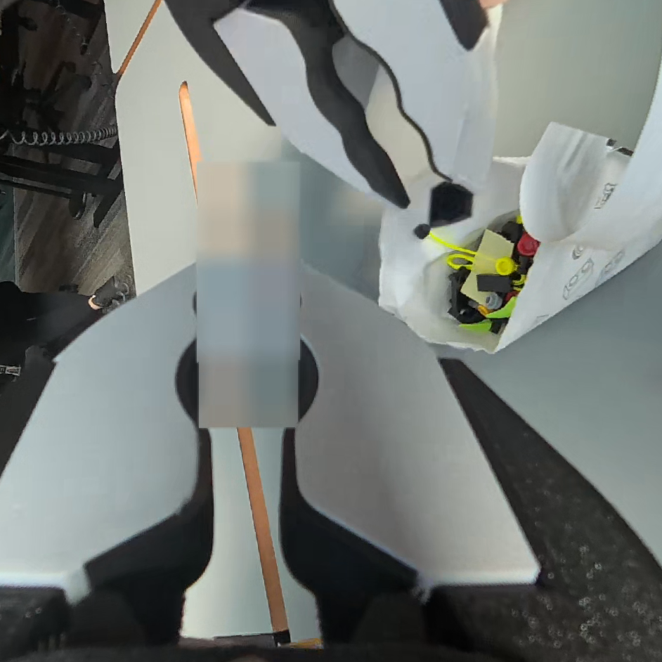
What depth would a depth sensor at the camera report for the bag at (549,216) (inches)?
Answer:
7.7
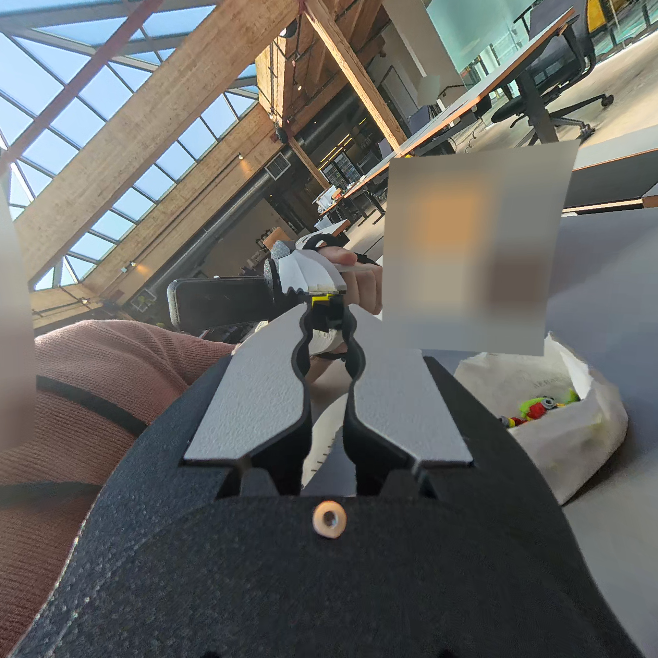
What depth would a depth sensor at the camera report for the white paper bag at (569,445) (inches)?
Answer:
5.9
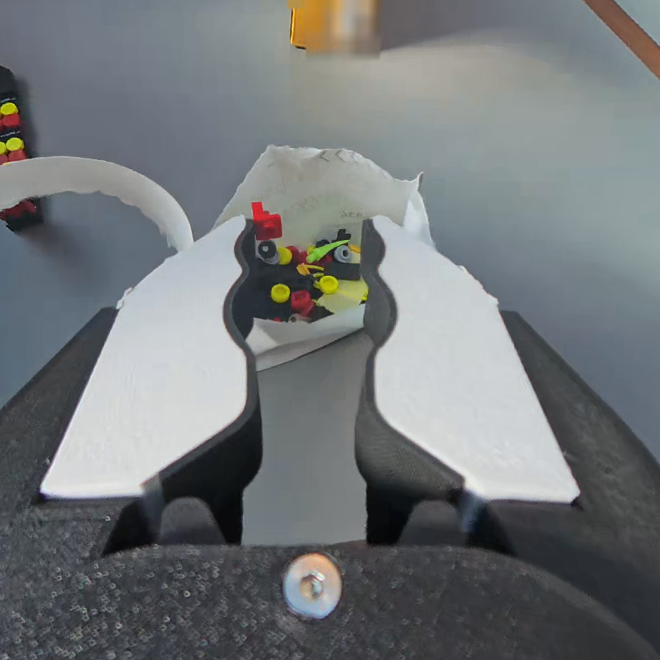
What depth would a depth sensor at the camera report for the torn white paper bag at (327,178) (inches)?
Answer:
7.0
